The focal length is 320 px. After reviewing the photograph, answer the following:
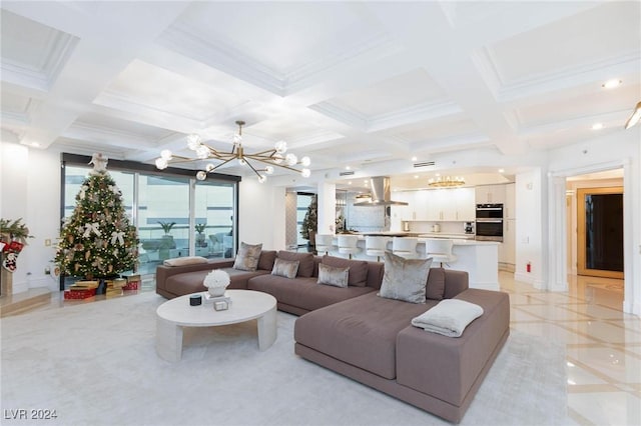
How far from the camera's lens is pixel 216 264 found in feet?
18.9

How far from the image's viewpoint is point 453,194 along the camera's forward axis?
9234mm

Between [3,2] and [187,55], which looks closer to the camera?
[3,2]

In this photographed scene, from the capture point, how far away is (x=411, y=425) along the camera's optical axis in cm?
210

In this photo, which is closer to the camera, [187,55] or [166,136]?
[187,55]

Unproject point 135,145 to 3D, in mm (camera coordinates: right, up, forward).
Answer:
(-3253, 1190, 5547)

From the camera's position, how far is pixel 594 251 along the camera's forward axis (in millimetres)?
7594

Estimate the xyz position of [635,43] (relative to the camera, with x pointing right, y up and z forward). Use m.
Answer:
(2.55, 1.38, 2.55)

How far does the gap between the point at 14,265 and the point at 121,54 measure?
470 centimetres

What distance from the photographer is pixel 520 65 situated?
9.57 ft

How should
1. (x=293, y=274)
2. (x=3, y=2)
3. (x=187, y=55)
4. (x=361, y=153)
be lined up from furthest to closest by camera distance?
(x=361, y=153), (x=293, y=274), (x=187, y=55), (x=3, y=2)

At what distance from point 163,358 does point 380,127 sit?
12.5ft

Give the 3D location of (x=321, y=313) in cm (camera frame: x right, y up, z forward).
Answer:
(0, -97, 303)

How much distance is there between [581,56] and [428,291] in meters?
2.66

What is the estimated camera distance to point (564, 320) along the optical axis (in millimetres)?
4270

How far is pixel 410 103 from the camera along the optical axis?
3895 mm

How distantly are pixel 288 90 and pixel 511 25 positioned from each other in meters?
1.91

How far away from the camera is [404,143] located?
18.5ft

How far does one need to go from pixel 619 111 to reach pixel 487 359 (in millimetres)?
3677

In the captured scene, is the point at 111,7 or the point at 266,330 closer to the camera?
the point at 111,7

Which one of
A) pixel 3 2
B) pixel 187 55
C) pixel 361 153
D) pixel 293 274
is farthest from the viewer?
pixel 361 153

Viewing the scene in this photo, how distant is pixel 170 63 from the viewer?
2.60m

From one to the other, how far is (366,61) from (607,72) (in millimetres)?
2180
